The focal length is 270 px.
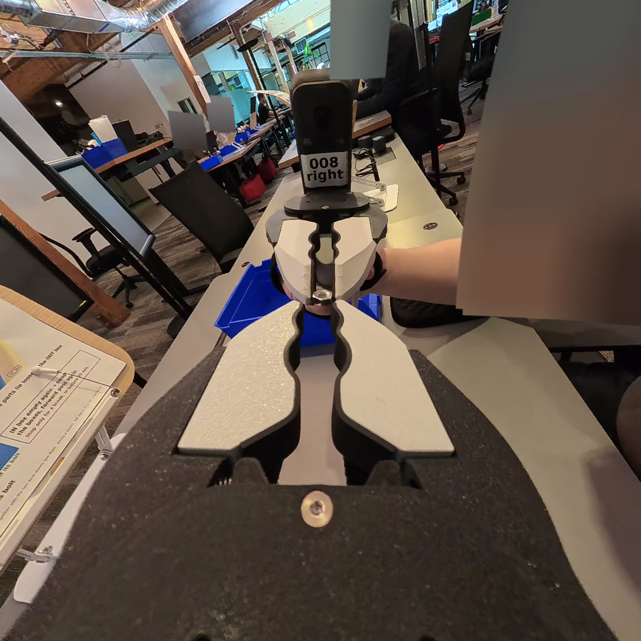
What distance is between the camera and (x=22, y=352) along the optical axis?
1.120 feet

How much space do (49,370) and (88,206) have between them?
0.636 metres

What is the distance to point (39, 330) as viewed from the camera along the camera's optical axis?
36.5cm

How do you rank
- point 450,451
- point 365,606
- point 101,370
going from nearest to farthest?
point 365,606 → point 450,451 → point 101,370

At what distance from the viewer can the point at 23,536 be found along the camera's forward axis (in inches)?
10.63

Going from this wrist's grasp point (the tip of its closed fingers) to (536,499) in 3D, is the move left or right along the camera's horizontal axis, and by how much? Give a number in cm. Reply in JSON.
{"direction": "right", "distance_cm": 4.5}

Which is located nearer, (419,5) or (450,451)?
(450,451)

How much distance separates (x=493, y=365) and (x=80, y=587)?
42.5 centimetres

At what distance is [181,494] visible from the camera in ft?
0.178

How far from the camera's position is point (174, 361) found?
646 millimetres

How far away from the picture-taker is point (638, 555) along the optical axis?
0.215 metres

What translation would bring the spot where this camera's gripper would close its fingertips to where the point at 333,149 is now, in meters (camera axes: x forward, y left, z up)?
(0.073, -0.011, 0.131)

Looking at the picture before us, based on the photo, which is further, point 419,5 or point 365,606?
point 419,5

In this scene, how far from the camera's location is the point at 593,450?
0.883 ft

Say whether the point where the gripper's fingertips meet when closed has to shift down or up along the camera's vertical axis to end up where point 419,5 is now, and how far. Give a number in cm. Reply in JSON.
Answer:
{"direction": "up", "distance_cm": 155.6}

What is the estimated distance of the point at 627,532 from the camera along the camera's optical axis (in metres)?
0.225

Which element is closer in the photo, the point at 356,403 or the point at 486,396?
the point at 356,403

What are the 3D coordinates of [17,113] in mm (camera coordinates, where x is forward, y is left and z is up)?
(3878, 4369, 2992)

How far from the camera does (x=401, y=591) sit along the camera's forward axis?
4.1 cm

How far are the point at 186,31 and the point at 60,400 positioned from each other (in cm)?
714.9

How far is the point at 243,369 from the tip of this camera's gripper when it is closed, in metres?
0.068

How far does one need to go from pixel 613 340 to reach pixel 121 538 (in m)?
0.644

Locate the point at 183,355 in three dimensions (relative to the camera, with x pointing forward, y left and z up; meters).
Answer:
(0.650, 0.331, -0.085)

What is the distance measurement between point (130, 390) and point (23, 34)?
16.599ft

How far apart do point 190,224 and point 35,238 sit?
200.3 centimetres

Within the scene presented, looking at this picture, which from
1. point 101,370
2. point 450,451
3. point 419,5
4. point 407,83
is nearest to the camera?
point 450,451

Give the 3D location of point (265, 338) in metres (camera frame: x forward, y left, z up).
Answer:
(0.099, 0.020, -0.006)
